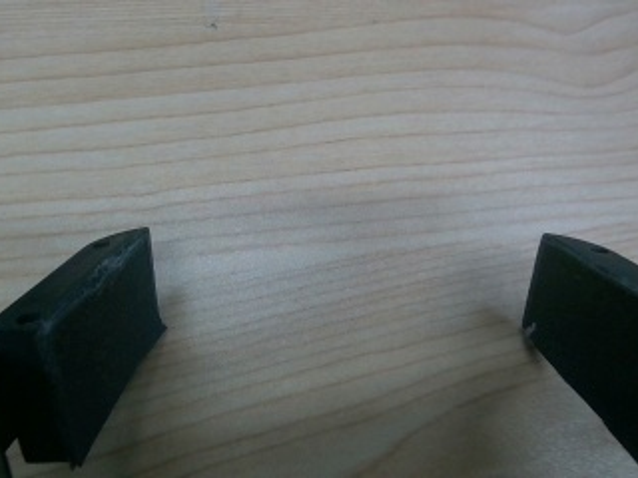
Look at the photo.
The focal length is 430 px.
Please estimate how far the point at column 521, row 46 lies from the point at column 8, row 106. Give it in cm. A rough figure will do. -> I'd say 16 centimeters.
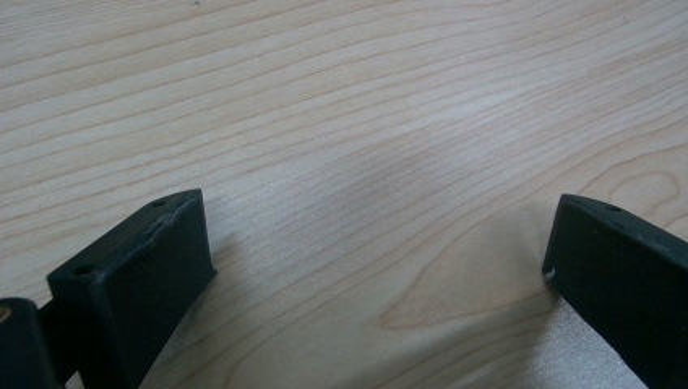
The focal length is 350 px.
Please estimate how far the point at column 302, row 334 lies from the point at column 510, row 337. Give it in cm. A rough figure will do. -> I'd say 5 centimeters.
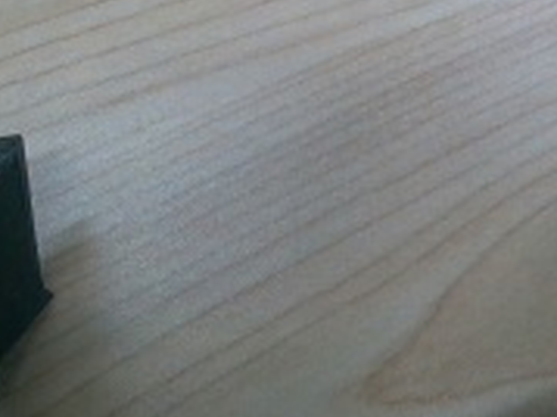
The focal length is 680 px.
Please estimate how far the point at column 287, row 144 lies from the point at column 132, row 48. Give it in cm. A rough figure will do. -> I'd say 3 centimeters.
